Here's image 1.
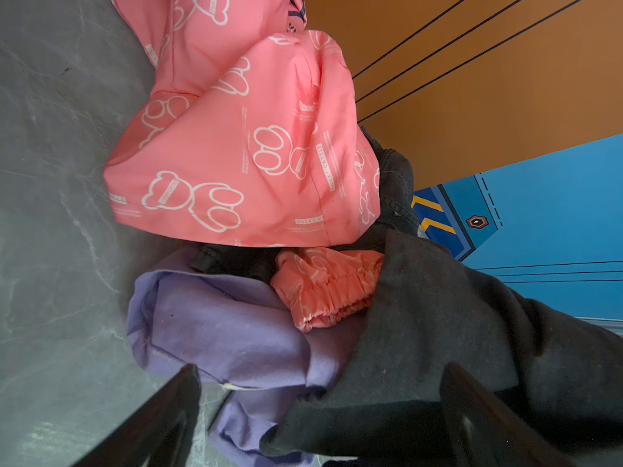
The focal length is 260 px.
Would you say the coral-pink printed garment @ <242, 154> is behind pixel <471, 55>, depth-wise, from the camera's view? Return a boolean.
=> false
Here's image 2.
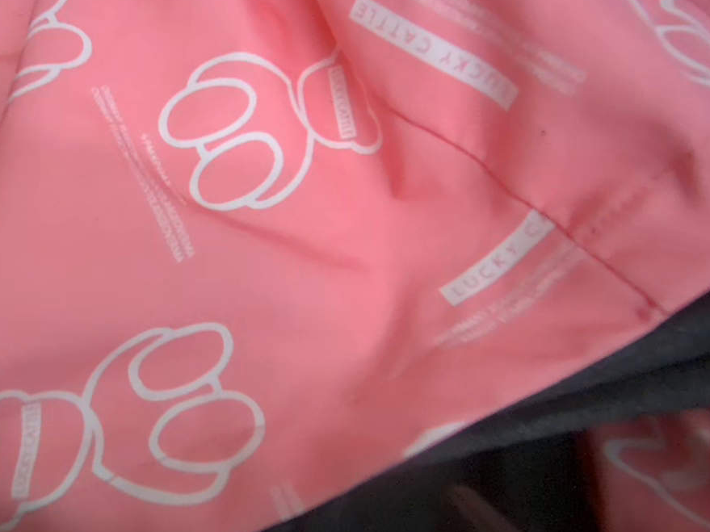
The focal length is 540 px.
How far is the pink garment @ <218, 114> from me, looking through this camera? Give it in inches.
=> 5.3
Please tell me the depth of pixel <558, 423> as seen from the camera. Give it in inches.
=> 5.1
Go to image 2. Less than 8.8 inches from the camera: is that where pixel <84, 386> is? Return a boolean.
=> true
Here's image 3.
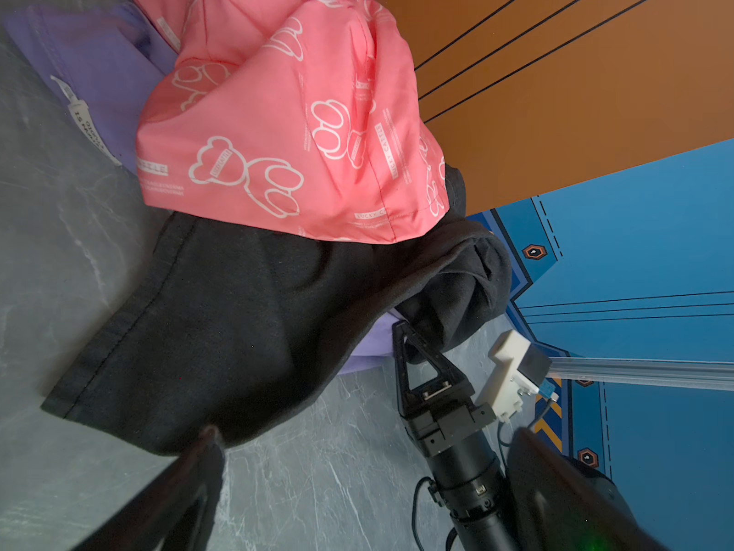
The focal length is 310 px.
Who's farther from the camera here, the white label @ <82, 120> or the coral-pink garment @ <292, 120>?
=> white label
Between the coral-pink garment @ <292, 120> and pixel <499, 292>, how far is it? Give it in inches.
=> 9.7
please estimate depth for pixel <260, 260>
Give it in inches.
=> 9.5
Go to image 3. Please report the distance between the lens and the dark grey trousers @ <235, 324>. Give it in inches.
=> 9.3
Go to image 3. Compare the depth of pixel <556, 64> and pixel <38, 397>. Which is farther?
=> pixel <556, 64>
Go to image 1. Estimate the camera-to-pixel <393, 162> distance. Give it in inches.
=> 15.2
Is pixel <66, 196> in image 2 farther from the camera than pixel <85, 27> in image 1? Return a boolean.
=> false
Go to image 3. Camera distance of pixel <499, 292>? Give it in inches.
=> 12.2
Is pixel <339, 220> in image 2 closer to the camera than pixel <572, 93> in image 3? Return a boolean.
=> true
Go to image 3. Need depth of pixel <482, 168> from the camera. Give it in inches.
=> 21.1
